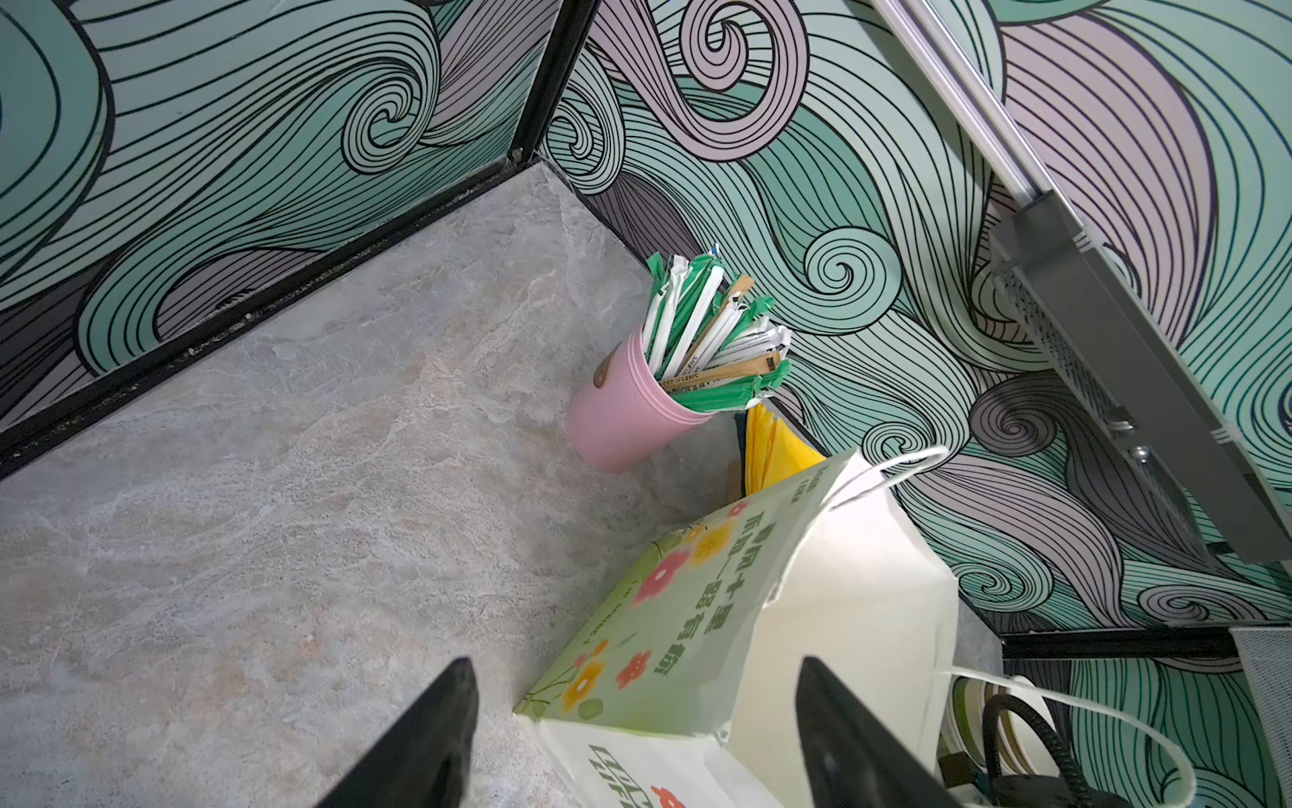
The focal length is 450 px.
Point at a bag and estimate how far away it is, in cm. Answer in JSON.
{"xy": [657, 714], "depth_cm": 22.6}
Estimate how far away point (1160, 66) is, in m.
0.39
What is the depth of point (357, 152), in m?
0.42
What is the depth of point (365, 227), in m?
0.51
